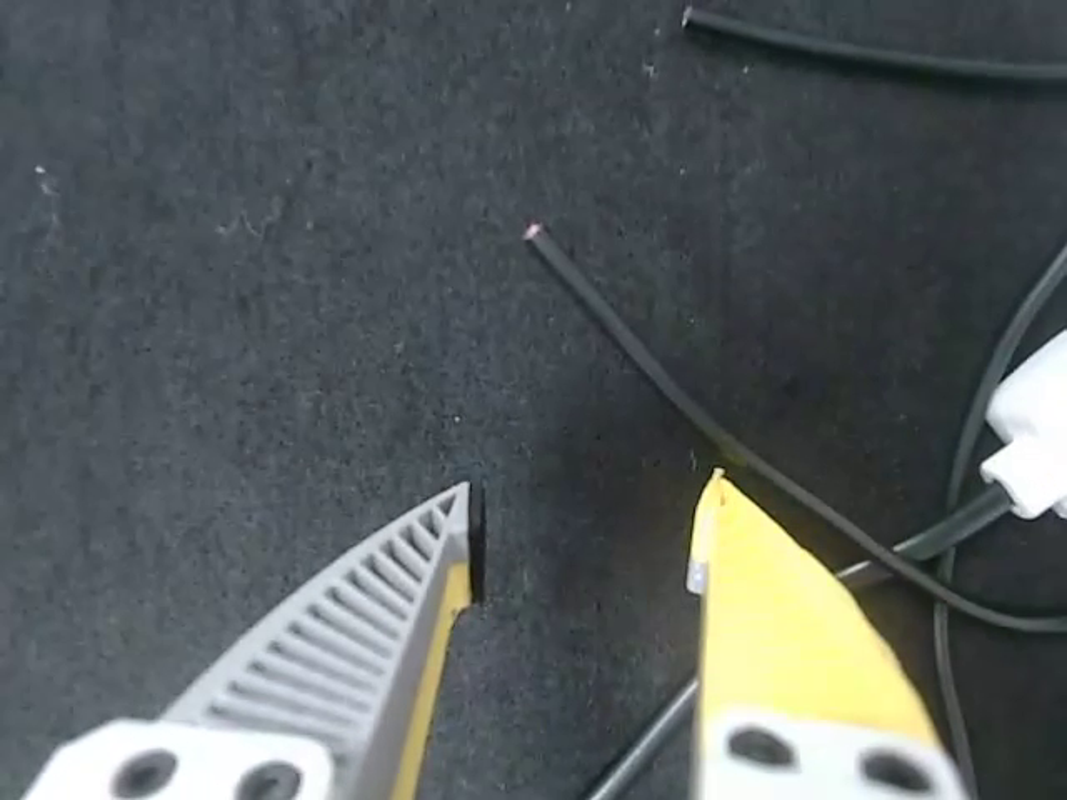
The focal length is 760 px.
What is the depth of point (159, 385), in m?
0.152
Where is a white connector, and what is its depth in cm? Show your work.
Location: (1037, 425)
Edge pixels: (1023, 362), (1023, 519)
Apparent size = 519 - 362 = 157 px
Physical size ~ 2.7 cm
Depth = focal length * physical size / apparent size = 760 * 2.7 / 157 = 13.1 cm
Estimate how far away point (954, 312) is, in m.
0.141
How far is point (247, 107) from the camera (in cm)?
14.9
